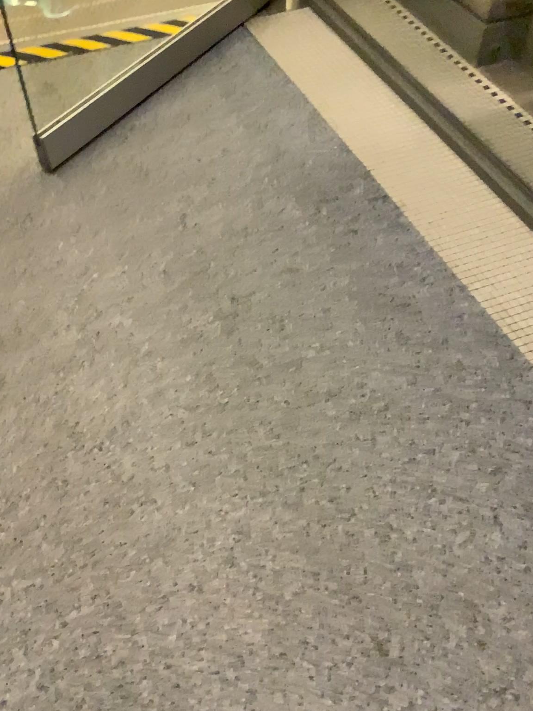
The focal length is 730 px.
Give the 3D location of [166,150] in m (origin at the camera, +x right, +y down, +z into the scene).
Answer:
(-0.29, -0.59, 2.13)

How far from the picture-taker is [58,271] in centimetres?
179

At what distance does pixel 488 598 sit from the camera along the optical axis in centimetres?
126

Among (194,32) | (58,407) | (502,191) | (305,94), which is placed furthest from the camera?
(194,32)

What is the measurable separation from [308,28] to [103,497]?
1.95m

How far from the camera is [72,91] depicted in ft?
7.65

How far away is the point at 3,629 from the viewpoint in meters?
1.22

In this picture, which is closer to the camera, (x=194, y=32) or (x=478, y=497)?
(x=478, y=497)

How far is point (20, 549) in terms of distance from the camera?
1.31 meters

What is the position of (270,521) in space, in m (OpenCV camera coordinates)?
(0.01, 0.31, 1.36)

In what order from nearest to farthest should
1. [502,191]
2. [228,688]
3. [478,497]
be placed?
[228,688], [478,497], [502,191]

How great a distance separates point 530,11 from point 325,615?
205 cm

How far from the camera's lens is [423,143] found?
216 cm

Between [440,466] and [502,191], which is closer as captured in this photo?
[440,466]

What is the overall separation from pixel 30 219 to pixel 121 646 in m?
1.17

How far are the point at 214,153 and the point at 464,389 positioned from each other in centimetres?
103

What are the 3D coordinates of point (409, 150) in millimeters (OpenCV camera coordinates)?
(413, -592, 2129)

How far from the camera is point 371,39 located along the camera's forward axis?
101 inches

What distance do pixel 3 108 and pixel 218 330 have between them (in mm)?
1175

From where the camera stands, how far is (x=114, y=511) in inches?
53.8

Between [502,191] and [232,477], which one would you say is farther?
[502,191]

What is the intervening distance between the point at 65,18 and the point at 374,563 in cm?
230

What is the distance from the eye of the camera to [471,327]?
5.48 ft
